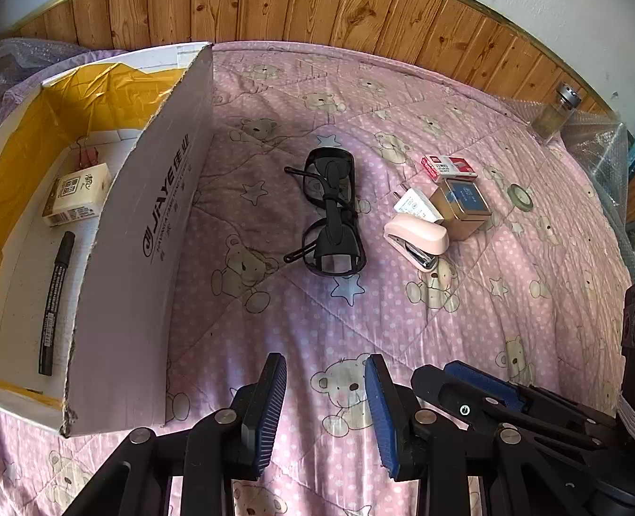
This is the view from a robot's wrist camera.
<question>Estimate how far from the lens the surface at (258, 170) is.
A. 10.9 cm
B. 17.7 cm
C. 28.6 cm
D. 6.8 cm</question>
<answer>C</answer>
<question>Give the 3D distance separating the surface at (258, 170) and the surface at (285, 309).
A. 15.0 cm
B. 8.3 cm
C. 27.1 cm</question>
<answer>A</answer>
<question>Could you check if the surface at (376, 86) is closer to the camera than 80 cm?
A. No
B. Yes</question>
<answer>B</answer>
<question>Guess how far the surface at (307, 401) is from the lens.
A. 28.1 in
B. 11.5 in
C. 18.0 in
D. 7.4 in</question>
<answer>D</answer>
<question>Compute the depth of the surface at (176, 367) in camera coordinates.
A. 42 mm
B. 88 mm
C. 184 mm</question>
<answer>C</answer>
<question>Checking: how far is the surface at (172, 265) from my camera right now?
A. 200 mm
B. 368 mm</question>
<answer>A</answer>
